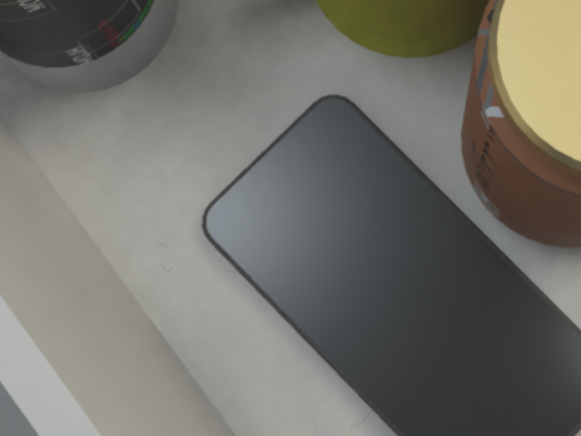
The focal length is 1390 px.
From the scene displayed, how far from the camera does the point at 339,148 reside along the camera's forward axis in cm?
53.5

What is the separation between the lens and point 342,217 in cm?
53.1

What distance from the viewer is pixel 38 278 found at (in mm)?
380

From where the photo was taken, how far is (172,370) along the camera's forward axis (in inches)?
19.51

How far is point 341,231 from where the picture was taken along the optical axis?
0.53 m

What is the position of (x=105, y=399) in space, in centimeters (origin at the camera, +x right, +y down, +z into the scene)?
(-4.6, 4.5, 34.9)

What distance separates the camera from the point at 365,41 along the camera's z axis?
0.54 m

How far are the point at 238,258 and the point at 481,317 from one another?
95 mm

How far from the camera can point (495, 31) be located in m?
0.40

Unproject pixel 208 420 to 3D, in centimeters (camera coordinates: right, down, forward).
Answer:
(-2.9, 7.1, 49.1)

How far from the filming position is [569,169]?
39.5 centimetres
